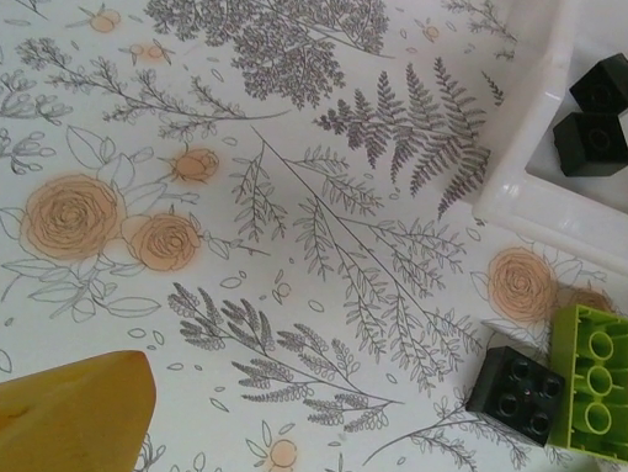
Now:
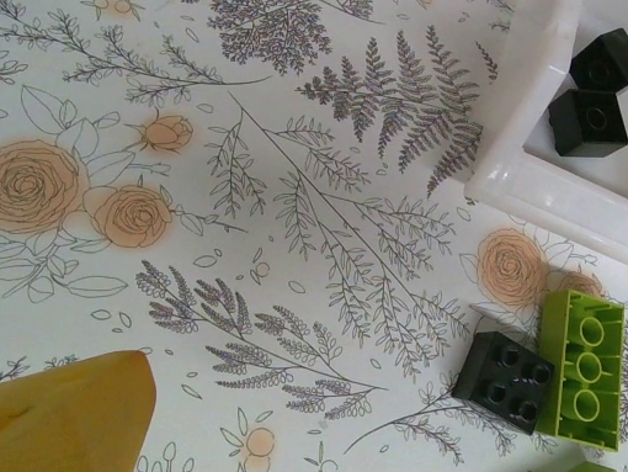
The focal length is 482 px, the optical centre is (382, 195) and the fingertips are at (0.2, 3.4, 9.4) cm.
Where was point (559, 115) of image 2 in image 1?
[563, 137]
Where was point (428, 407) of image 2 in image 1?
[443, 421]
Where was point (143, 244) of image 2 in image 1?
[174, 267]
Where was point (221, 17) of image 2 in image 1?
[243, 58]
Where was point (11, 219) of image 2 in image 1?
[58, 247]
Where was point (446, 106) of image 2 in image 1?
[454, 132]
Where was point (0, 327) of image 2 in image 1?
[48, 344]
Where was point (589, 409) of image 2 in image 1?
[601, 422]
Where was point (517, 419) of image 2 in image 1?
[530, 431]
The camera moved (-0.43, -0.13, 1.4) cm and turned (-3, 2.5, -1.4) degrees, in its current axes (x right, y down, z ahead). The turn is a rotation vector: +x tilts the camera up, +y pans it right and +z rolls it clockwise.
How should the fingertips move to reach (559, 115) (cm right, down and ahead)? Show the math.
In image 1: (563, 137)
Lens distortion: small
With the camera's turn undone = (563, 137) rotated by (3, -2.5, 1.4) degrees = (542, 116)
Shift in x = 542 - 559 = -17 px
Pixels from centre = 542 - 382 = 160 px
Depth = (focal length * move right - pixels from centre * move ahead) / shift = (482 * (-0.43) - 160 * 1.4) / (-17) = (-207.26 - 224) / (-17) = -431.26 / (-17) = 25.4 cm
Right of the camera = (x - centre x) * depth / focal length = (559 - 382) * 25.4 / 482 = 9.3 cm
Down from the camera = (y - centre y) * depth / focal length = (115 - 195) * 25.4 / 482 = -4.2 cm
Offset = (right, down, depth) - fingertips = (9.3, -4.2, 25.4) - (0.2, 3.4, 9.4) = (9.1, -7.6, 16.0) cm
Between the fingers? no
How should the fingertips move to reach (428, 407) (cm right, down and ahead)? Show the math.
In image 1: (443, 421)
Lens distortion: small
With the camera's turn undone = (443, 421) rotated by (3, -2.5, 1.4) degrees = (416, 391)
Shift in y = 391 - 407 = -16 px
Pixels from centre = 391 - 195 = 196 px
Depth = (focal length * move down - pixels from centre * move ahead) / shift = (482 * (-0.13) - 196 * 1.4) / (-16) = (-62.66 - 274.4) / (-16) = -337.06 / (-16) = 21.1 cm
Right of the camera = (x - centre x) * depth / focal length = (428 - 382) * 21.1 / 482 = 2.0 cm
Down from the camera = (y - centre y) * depth / focal length = (407 - 195) * 21.1 / 482 = 9.3 cm
Offset = (right, down, depth) - fingertips = (2.0, 9.3, 21.1) - (0.2, 3.4, 9.4) = (1.8, 5.9, 11.7) cm
Between the fingers? no
